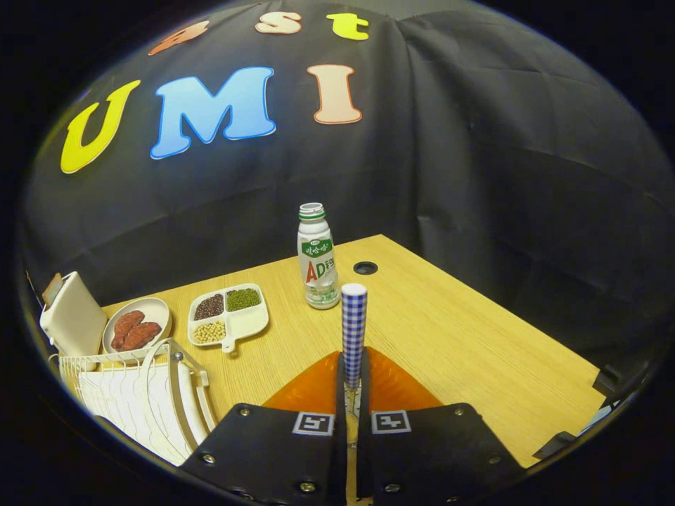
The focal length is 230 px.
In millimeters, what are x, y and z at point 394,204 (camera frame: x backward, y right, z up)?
(-823, 211, 208)

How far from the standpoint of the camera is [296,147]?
0.600m

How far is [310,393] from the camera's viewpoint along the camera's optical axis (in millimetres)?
86

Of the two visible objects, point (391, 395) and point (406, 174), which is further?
point (406, 174)

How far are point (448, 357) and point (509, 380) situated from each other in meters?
0.106

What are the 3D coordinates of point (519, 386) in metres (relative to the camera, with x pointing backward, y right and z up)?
(-0.179, 0.239, -0.204)

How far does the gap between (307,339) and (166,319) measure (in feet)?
0.935

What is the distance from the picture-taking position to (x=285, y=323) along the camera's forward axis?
1.211ft

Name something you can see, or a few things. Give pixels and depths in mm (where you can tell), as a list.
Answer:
- dish rack (132, 394)
- checked handle (354, 325): 102 mm
- bottle (317, 256): 343 mm

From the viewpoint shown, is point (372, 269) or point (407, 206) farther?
point (407, 206)

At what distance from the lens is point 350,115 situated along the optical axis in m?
0.624

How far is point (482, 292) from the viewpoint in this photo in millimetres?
736

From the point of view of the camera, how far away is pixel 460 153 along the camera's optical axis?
0.630m

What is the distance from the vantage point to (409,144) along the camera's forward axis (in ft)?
2.424

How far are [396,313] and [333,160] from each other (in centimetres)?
54.9

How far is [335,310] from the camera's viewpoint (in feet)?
1.302

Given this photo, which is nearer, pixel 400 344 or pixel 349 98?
pixel 400 344

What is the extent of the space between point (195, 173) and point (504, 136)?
90.0cm
